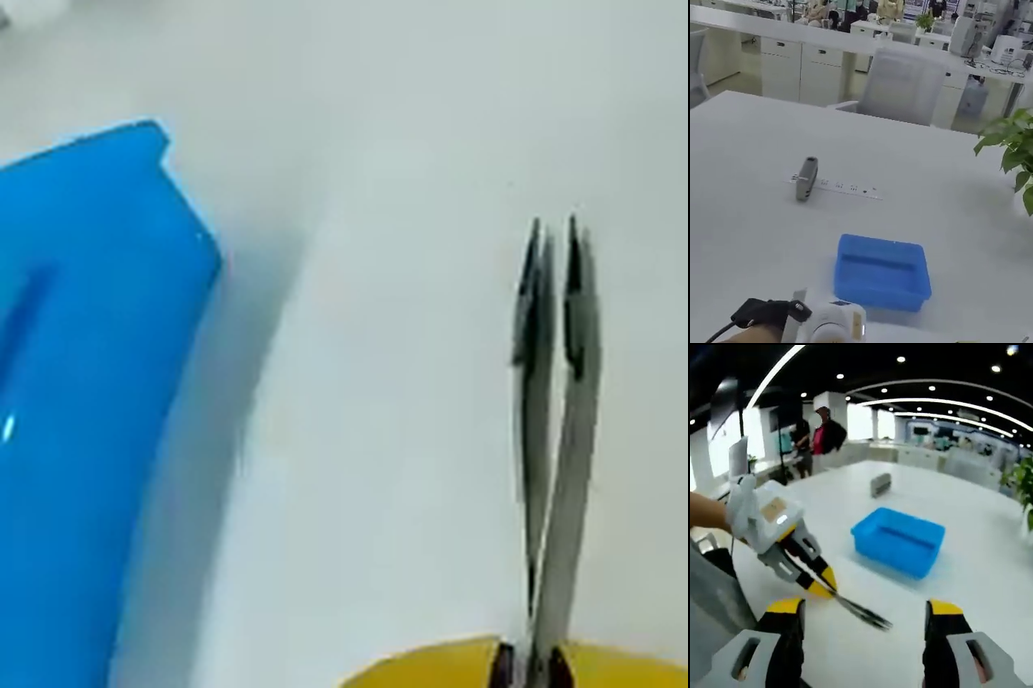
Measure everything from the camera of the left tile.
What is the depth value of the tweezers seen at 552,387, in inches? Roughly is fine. 6 in
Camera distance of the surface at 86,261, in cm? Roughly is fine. 25 cm
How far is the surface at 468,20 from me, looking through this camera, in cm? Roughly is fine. 25 cm
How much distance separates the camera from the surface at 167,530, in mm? 174 mm
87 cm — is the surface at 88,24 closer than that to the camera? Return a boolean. True
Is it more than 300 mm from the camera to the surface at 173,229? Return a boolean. False
